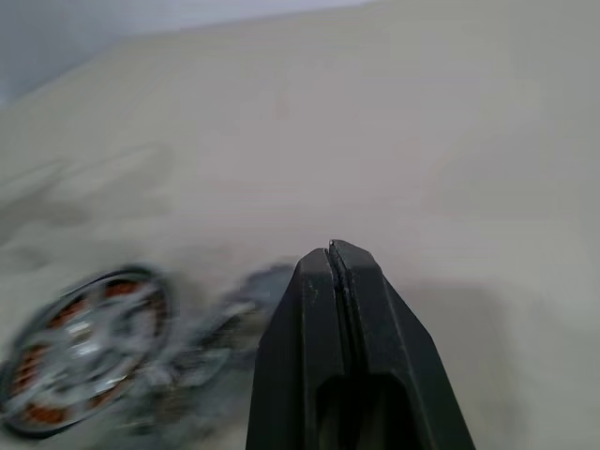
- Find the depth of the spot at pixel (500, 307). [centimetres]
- Its depth is about 14.9 centimetres.
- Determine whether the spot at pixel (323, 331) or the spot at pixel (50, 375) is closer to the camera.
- The spot at pixel (323, 331) sits closer.
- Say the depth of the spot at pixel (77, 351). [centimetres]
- Estimated at 17.8 centimetres.
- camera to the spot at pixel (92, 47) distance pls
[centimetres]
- About 91.0 centimetres.
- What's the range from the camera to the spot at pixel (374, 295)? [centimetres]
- 6.9 centimetres.
